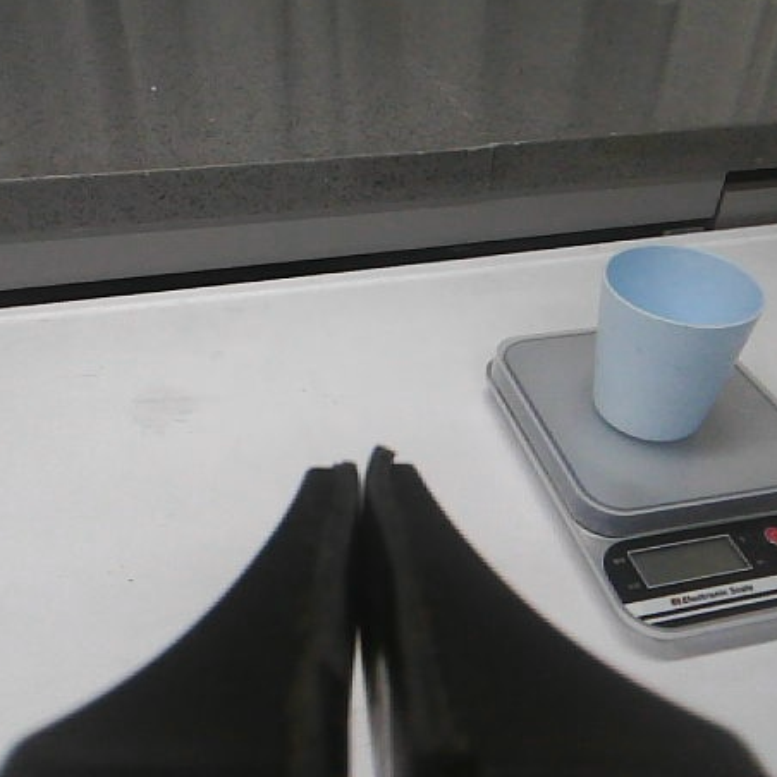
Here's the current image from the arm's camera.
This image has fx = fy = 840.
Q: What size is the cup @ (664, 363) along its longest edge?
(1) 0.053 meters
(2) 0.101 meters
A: 2
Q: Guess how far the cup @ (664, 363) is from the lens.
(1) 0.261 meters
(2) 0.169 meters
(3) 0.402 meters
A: 3
